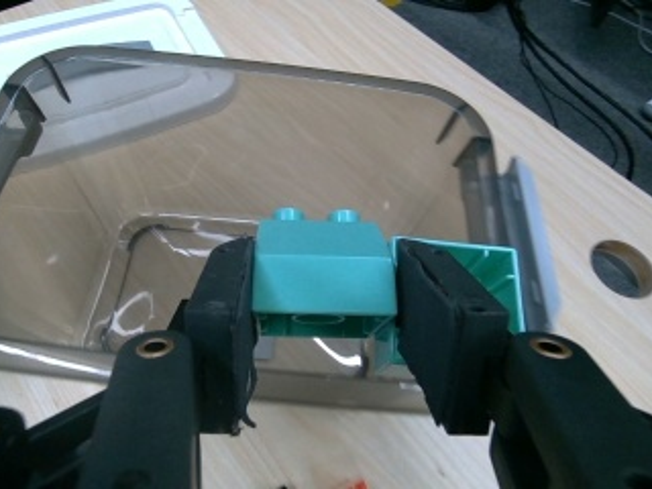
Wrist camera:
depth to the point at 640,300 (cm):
34.7
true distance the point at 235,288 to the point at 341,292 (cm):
2.4
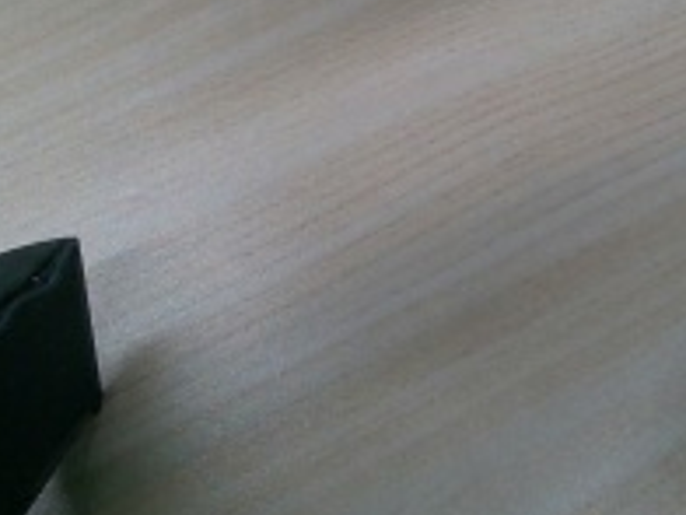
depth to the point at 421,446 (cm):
10.1
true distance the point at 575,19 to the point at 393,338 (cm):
6.4
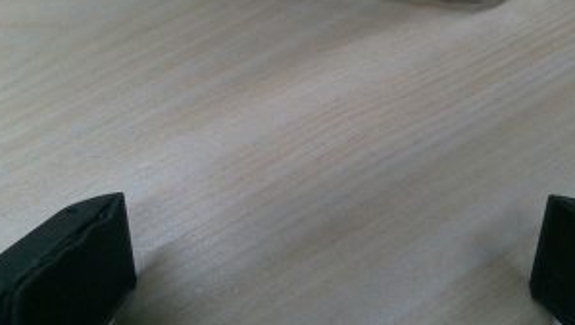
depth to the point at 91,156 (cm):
12.0
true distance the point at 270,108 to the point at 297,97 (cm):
0.9
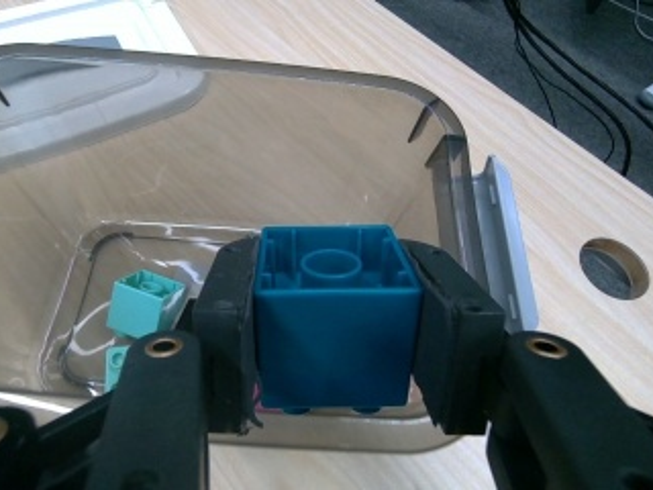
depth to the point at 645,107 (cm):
146.4
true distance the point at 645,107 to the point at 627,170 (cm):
29.9
